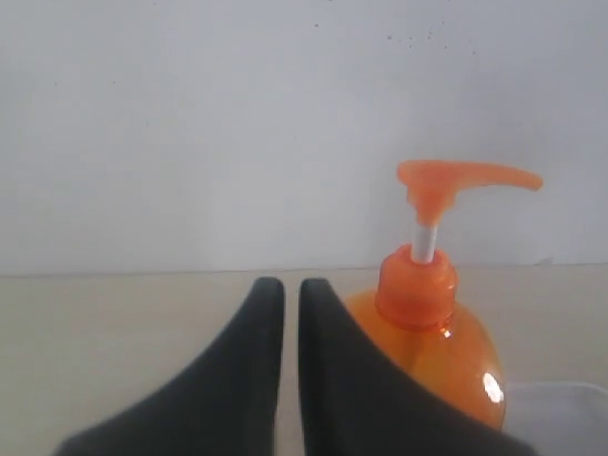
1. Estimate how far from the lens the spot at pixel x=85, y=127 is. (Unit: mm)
553
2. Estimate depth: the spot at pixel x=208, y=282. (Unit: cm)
64.5
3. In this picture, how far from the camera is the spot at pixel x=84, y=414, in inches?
18.8
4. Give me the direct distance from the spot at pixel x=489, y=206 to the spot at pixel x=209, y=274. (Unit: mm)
341
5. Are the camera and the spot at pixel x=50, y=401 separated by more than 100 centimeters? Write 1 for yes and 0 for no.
0
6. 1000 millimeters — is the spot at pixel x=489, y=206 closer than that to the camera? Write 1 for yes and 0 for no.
1
